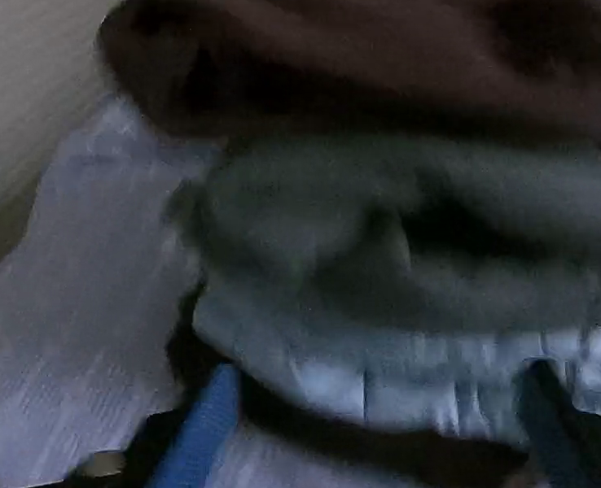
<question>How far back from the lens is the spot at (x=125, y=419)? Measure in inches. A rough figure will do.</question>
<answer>~14 in</answer>
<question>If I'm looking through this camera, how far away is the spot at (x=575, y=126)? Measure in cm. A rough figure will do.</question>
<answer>~17 cm</answer>
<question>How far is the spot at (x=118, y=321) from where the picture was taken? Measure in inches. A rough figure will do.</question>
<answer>~16 in</answer>
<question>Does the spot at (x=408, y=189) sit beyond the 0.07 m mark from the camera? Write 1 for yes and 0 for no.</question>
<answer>1</answer>
